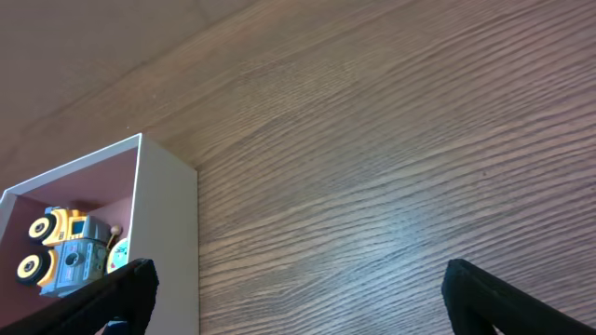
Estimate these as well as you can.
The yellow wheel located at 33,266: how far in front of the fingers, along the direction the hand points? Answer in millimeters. 166
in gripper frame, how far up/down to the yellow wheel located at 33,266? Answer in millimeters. 153 down
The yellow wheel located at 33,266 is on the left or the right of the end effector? left
